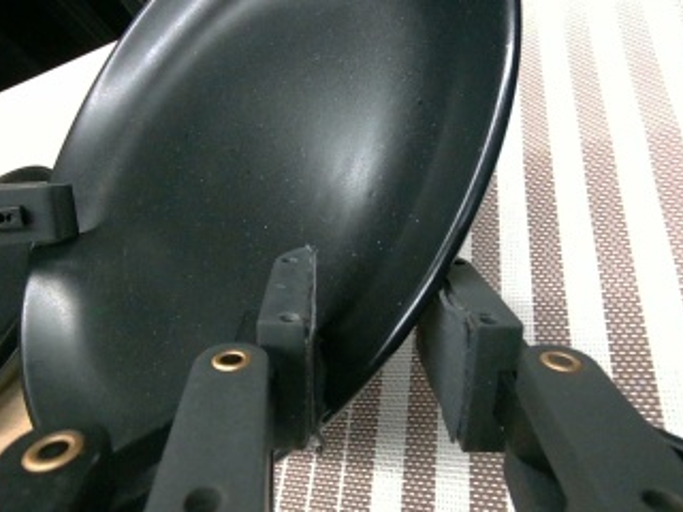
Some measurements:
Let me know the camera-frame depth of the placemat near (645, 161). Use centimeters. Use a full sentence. From where the picture was taken, the placemat near (645, 161) is about 18.4 cm away.
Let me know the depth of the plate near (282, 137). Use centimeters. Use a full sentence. From where the picture was taken, the plate near (282, 137) is about 16.7 cm away.
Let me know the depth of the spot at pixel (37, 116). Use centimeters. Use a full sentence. From where the picture was taken, the spot at pixel (37, 116) is about 52.1 cm away.
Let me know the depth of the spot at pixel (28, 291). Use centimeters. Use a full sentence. From where the picture was taken, the spot at pixel (28, 291) is about 18.5 cm away.
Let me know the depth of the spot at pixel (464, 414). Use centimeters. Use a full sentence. From where the picture was taken, the spot at pixel (464, 414) is about 7.7 cm away.
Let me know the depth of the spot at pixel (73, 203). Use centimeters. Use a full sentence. From where the picture was taken, the spot at pixel (73, 203) is about 20.0 cm away.
